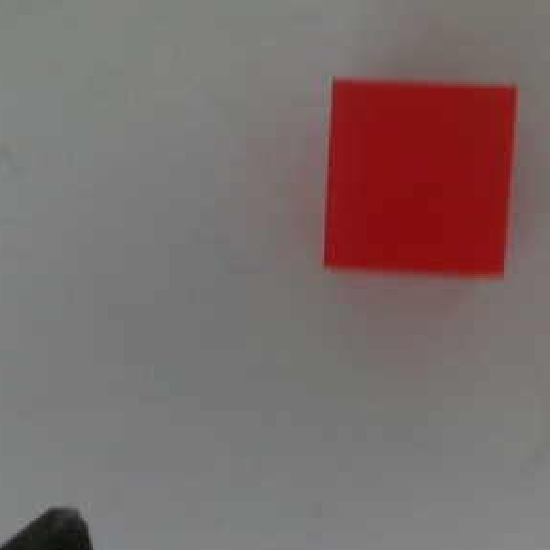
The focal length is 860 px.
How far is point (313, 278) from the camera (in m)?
0.28
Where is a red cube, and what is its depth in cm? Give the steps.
Pixel: (423, 134)
Edges: (415, 270), (424, 84)
Span in the image = sqrt((424 - 415)**2 + (270 - 84)**2) = 186 px
Actual span ~ 4.9 cm
Depth = focal length * actual span / span in the image = 860 * 4.9 / 186 = 22.7 cm
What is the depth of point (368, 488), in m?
0.28
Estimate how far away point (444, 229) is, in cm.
22.8
